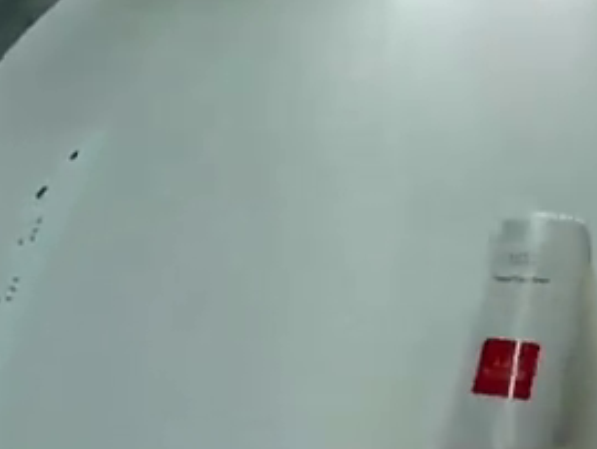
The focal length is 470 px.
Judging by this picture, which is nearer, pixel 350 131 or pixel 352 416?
pixel 352 416

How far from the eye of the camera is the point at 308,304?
16.6cm

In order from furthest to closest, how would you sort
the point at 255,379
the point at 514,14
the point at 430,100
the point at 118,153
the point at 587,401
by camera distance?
1. the point at 118,153
2. the point at 514,14
3. the point at 430,100
4. the point at 255,379
5. the point at 587,401

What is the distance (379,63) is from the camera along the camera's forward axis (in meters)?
0.247

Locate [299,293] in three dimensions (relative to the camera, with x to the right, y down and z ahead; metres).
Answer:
(0.000, 0.025, 0.171)

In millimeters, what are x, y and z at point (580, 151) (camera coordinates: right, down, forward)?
(114, -35, 168)

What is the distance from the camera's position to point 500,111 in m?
0.196

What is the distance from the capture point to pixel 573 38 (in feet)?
0.718

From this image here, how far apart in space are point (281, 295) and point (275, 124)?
0.102m

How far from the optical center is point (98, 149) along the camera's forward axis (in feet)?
0.986

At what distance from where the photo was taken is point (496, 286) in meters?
0.117

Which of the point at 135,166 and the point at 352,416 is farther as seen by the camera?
the point at 135,166

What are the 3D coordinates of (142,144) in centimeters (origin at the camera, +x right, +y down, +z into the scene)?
(-9.9, -5.1, 27.8)

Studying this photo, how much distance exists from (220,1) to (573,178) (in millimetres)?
359

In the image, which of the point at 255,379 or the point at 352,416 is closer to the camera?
the point at 352,416

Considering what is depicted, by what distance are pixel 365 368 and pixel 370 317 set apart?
1.8 cm

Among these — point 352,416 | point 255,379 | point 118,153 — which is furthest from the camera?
point 118,153

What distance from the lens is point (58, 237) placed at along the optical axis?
25.7 cm

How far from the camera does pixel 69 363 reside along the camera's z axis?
0.195 metres

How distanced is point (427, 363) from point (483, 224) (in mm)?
58

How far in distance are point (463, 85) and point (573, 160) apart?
0.235 ft

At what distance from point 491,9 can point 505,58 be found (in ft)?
0.204

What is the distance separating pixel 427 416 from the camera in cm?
12.7
